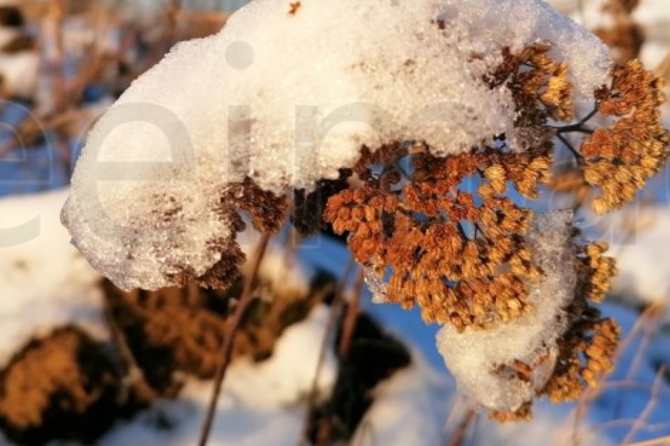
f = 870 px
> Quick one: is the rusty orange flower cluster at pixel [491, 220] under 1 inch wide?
Nope.
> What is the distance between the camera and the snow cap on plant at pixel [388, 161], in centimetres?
14.5
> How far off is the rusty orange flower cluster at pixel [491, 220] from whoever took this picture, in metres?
0.144
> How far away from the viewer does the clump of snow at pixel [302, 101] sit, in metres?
0.144
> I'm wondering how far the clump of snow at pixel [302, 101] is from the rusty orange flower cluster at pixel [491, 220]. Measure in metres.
0.037
